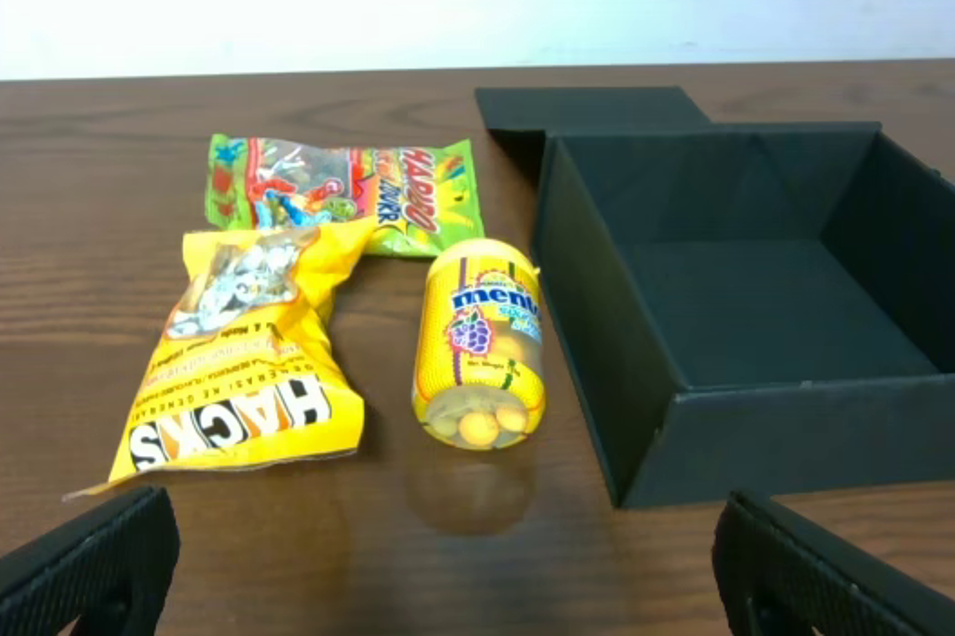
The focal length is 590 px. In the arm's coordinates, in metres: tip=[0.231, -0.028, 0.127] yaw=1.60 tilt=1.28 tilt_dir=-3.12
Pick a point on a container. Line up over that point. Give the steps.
Container: at (765, 294)
Where the gripper would land: below the picture
Error right in the picture ≈ 0.197 m
Error up in the picture ≈ 0.216 m
Picture right, in the arm's axes = (cos(yaw), sin(yaw)) = (cos(1.60), sin(1.60)) = (-0.029, 1.000)
Picture up, in the arm's axes = (-sin(yaw), cos(yaw)) = (-1.000, -0.029)
Move = error right × picture right + error up × picture up = 0.197 × (-0.029, 1.000) + 0.216 × (-1.000, -0.029) = (-0.222, 0.191) m
New position = tip + move = (0.231, -0.028) + (-0.222, 0.191) = (0.009, 0.163) m
Length of the move = √((-0.222)² + 0.191²) = 0.293 m
Lined up to begin with (within 0.02 m)? 0.293 ≥ 0.02, so no
